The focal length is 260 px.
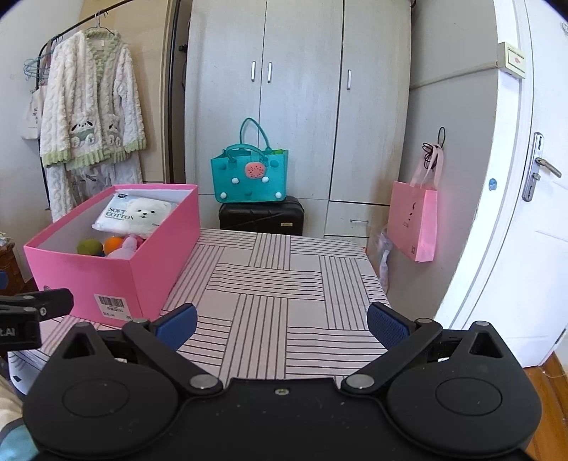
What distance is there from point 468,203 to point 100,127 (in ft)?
4.60

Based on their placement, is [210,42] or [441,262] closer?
[441,262]

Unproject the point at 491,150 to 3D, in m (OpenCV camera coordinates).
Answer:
(0.569, -0.260, 0.512)

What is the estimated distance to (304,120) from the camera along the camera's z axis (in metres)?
1.08

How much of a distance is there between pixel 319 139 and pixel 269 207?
1.290 ft

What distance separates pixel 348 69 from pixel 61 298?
1.25 m

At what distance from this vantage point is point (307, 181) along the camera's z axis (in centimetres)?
121.4

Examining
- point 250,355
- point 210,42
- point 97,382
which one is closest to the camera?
point 97,382

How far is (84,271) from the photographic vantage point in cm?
24.2

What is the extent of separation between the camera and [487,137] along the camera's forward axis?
522mm

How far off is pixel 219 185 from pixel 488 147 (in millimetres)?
964

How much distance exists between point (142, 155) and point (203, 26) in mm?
746

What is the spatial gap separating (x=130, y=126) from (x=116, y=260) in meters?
1.11

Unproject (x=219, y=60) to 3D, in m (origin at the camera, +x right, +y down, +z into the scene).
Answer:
(-0.274, -0.824, 0.937)

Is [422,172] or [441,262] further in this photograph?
[422,172]

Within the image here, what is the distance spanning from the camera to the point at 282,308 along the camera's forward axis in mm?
363

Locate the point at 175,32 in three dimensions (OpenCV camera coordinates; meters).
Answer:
(-0.563, -1.151, 0.983)

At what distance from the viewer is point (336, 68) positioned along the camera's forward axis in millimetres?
959

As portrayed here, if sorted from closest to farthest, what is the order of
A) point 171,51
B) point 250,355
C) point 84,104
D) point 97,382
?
point 97,382 < point 250,355 < point 84,104 < point 171,51

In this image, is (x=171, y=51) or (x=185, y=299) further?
(x=171, y=51)

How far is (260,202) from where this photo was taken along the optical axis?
1088 mm

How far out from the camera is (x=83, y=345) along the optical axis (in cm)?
6.8

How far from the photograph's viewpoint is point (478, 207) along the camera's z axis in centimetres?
59.0
